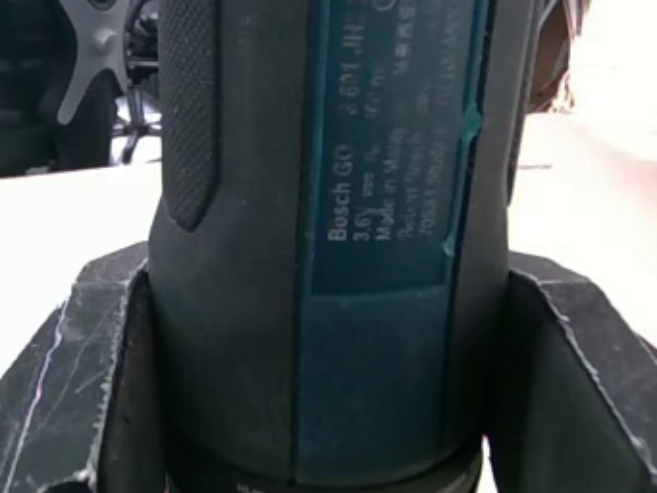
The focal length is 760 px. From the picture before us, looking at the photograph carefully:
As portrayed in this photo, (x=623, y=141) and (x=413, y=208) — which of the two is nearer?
(x=413, y=208)

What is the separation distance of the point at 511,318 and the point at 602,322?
0.035 feet

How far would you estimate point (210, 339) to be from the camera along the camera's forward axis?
0.074 m

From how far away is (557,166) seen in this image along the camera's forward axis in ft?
2.116

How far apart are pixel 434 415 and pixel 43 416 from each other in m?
0.038

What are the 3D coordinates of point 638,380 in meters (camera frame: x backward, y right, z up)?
(-0.067, 0.026, -0.011)

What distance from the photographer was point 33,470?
5.8cm

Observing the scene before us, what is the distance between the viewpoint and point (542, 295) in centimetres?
7.6

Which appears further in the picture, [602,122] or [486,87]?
[602,122]

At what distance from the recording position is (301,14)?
0.193 ft

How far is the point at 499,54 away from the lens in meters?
0.064

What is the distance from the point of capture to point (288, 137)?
0.063 meters

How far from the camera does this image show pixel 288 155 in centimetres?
6.3

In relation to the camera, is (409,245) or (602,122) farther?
(602,122)

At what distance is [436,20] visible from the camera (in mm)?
60

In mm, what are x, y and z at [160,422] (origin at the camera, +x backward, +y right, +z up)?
(-84, -18, -19)

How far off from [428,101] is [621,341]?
2.8cm

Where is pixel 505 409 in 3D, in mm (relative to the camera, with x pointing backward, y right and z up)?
(-83, 19, -17)

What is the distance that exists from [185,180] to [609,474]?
43 millimetres

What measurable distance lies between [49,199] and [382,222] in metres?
0.577

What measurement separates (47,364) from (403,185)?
0.035m
